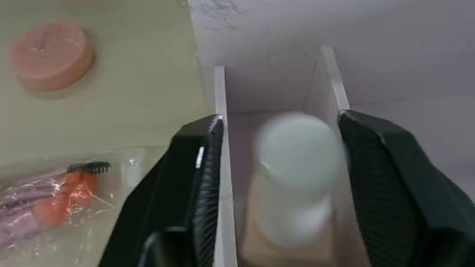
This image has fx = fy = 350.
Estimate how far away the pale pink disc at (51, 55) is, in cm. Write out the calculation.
Real span ≈ 5.3 cm
Edges: (16, 73), (86, 38)
Span in the image = √((86 - 16)² + (73 - 38)²) = 78 px
Distance from the camera = focal length × real span / span in the image = 350 × 5.3 / 78 = 23.8 cm
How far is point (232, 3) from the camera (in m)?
0.147
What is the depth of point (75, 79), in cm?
24.8
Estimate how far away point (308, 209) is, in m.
0.098
